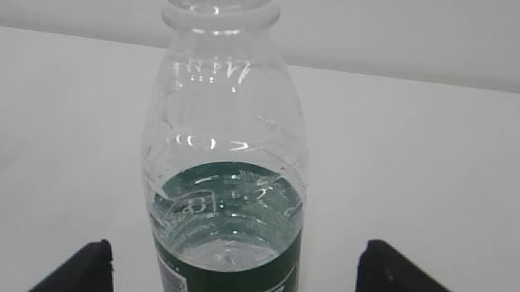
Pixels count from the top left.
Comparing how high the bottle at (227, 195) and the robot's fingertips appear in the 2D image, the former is higher.
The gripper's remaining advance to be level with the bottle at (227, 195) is 3.2 cm.
